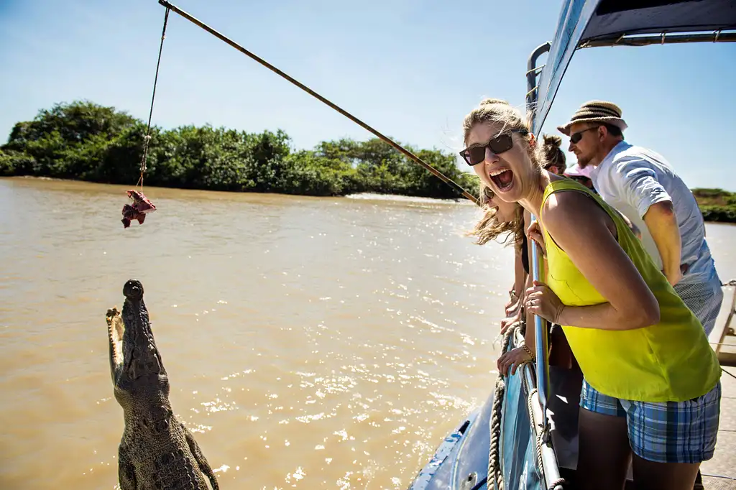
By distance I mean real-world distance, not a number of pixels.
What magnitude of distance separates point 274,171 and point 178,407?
2581cm

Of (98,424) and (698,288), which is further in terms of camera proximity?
(98,424)

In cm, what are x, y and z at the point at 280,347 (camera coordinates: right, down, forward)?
(-96, 113, 496)

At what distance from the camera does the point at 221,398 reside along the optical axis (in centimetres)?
387

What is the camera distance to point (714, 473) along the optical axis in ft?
6.95

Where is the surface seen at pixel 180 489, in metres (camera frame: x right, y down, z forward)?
(-0.86, 1.12, 2.06)

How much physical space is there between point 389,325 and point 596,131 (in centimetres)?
413

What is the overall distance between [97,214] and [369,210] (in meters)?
12.0

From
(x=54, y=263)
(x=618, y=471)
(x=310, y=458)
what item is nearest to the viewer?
(x=618, y=471)

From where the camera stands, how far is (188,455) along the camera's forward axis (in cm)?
215

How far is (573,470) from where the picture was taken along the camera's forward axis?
1724mm

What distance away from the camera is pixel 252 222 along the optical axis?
45.6ft

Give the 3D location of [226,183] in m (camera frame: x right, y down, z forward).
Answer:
(-8.31, -3.60, 26.39)

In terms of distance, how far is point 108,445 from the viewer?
321cm

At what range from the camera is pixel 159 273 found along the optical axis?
23.9 ft

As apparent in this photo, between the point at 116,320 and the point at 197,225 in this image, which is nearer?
the point at 116,320

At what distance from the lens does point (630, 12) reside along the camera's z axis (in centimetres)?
171

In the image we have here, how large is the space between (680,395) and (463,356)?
4.01 metres

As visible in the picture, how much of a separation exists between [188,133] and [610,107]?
1149 inches

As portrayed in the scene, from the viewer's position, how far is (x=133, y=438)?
207cm

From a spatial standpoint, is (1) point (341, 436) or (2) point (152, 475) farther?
(1) point (341, 436)

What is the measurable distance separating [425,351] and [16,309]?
4.86m

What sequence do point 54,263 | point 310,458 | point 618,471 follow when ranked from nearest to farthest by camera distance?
point 618,471 < point 310,458 < point 54,263
